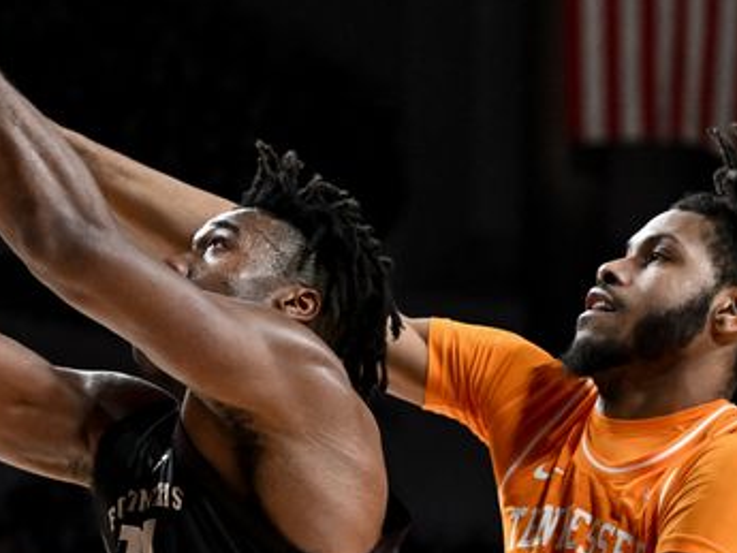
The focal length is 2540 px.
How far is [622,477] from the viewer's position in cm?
421

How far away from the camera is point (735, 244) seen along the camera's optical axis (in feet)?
14.6

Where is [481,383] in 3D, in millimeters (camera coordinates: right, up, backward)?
(204, -193, -4595)

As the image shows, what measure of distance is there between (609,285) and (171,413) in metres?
0.78

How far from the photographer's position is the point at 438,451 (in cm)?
2197

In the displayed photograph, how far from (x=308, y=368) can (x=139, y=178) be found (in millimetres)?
959

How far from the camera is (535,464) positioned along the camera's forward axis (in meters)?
4.40

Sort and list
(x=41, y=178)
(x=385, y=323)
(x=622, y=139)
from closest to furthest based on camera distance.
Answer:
(x=41, y=178)
(x=385, y=323)
(x=622, y=139)

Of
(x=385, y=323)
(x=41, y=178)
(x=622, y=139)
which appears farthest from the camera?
(x=622, y=139)

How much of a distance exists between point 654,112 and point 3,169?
1572cm

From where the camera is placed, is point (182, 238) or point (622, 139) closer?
point (182, 238)

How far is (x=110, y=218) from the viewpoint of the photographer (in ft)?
11.5

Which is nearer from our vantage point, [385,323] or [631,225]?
[385,323]

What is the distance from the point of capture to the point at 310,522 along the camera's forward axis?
3.63m

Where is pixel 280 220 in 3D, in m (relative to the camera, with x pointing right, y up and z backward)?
(-0.14, 0.09, -3.97)

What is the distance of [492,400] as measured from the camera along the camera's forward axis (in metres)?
4.58

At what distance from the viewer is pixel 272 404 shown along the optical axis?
3556 mm

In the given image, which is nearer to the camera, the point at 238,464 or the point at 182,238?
the point at 238,464

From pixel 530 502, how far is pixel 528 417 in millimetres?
264

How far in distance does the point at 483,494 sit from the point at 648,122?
4.45m

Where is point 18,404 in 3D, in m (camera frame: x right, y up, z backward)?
(-0.57, -0.21, -4.10)

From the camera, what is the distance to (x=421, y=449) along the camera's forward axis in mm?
22038

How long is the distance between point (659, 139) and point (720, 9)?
3.47ft
